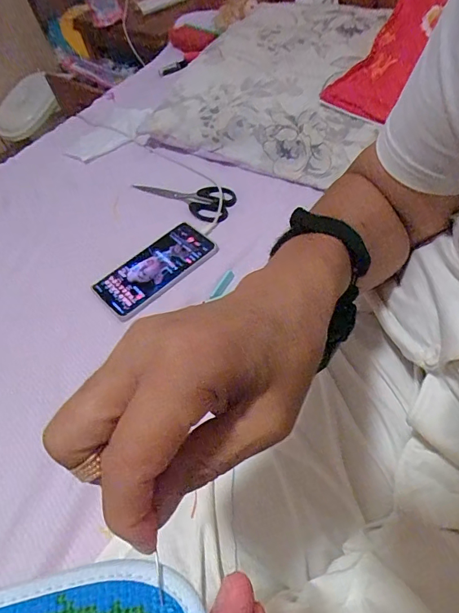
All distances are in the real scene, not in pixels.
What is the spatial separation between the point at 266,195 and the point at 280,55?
27.5 centimetres

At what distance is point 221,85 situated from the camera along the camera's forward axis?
68.6 cm

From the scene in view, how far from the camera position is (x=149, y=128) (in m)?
0.744

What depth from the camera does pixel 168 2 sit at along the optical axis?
1543mm

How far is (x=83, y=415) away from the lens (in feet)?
0.468

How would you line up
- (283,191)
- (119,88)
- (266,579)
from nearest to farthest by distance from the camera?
(266,579) < (283,191) < (119,88)

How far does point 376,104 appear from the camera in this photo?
0.650 metres

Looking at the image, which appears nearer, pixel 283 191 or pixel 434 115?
pixel 434 115

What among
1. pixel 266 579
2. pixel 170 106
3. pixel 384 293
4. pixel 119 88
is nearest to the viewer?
pixel 266 579

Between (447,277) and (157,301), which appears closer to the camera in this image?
(447,277)

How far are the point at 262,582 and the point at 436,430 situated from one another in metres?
0.164

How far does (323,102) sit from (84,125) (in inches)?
19.80

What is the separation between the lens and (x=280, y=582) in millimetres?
304

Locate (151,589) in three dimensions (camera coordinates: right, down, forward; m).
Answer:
(-0.027, 0.100, 0.148)

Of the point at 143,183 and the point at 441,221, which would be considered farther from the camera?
the point at 143,183

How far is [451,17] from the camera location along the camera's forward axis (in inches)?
9.20

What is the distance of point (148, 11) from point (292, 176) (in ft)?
4.028

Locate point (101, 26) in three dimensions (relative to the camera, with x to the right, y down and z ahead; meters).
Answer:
(-0.435, -0.955, 1.434)

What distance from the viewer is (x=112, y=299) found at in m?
0.541

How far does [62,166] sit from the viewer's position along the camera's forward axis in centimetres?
77.9

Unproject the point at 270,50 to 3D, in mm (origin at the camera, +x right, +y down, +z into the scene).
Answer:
(72, -441, 726)

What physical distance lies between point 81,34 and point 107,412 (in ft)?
5.424

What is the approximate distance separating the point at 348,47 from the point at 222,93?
227mm
